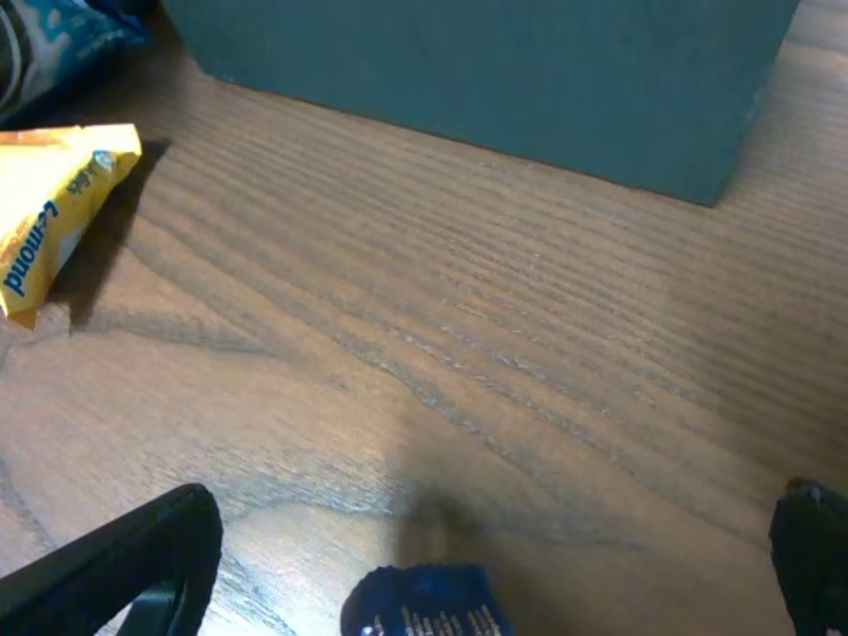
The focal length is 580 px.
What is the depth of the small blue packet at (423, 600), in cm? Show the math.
Actual span ≈ 3.0 cm
Endpoints: (348, 600), (493, 600)
Apparent span = 493 - 348 = 145 px
Depth = focal length × actual span / apparent span = 580 × 3.0 / 145 = 12.0 cm
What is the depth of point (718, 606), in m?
0.132
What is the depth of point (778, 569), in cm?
9.3
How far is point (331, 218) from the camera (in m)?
0.193
